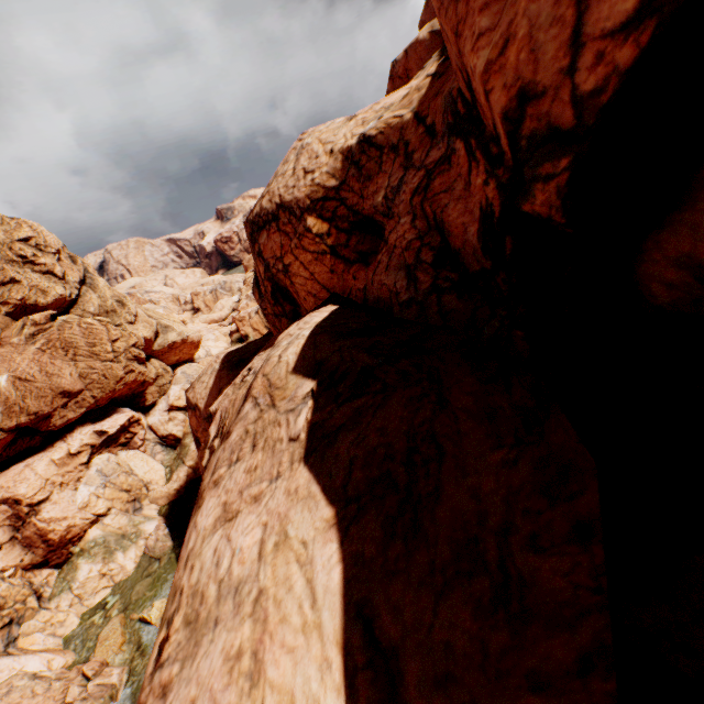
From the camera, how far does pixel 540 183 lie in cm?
625

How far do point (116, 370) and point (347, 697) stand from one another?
3870 centimetres

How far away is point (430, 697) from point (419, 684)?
16cm

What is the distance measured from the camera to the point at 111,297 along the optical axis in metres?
39.8

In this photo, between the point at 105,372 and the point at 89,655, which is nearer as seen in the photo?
the point at 89,655

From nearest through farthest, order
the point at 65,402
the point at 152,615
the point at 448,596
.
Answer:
the point at 448,596 < the point at 152,615 < the point at 65,402

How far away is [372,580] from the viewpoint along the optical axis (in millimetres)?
5094

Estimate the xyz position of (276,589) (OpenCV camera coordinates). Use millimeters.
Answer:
(-1211, 3809, 5656)

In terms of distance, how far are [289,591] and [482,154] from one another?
9087 mm

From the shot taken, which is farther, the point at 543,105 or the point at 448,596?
the point at 543,105

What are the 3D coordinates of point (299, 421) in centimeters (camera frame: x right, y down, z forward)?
(-120, 160, 806)

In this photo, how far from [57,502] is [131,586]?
948cm

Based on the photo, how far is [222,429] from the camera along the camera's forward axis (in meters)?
11.8

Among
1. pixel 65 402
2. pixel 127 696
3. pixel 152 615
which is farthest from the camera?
pixel 65 402

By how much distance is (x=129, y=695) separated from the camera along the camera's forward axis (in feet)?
66.2

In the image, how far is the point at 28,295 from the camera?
33.8 metres

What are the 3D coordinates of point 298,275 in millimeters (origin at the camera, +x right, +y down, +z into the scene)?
(-2208, -3164, 14570)

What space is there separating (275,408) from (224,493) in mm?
2271

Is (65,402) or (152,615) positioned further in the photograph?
(65,402)

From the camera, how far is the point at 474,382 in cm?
672

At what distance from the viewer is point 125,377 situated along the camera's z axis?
38.2 meters

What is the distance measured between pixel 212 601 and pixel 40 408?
34.6 metres

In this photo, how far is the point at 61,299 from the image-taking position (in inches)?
1405
